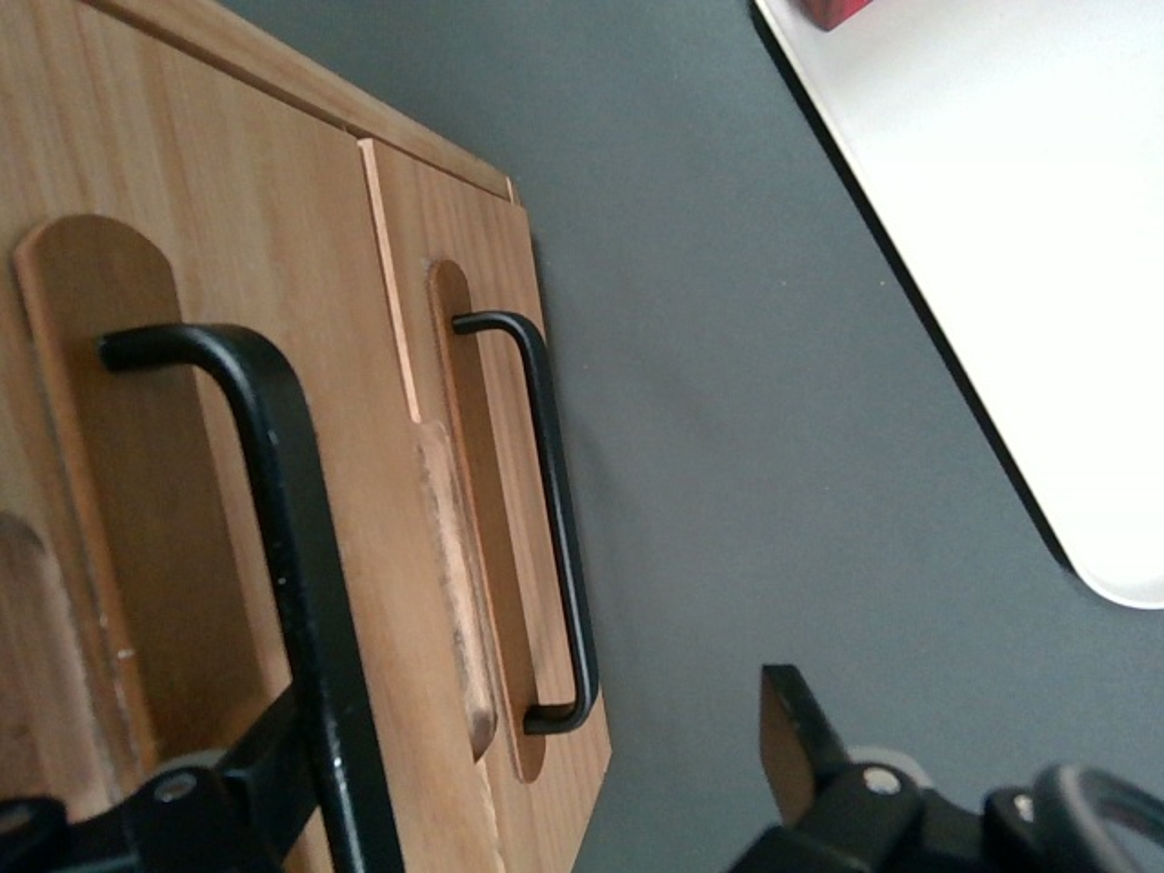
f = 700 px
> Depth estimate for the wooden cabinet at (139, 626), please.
around 12.3 cm
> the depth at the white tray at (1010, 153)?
around 32.1 cm
